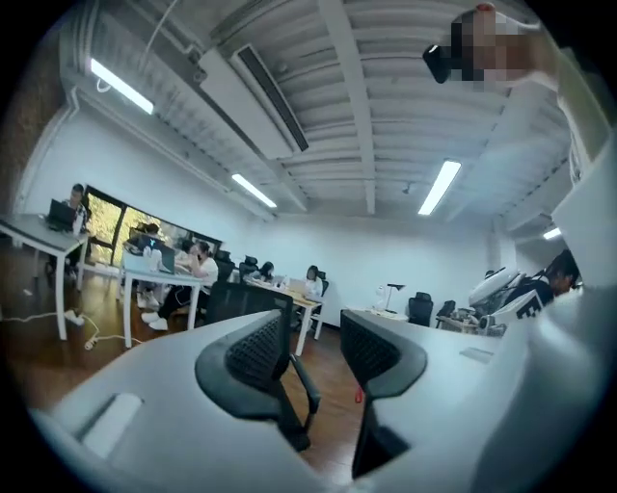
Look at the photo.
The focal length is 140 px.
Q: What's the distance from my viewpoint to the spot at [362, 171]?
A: Roughly 7.1 ft.
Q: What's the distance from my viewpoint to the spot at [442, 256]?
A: Roughly 7.4 ft.
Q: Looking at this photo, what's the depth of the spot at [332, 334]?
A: Roughly 7.9 ft.
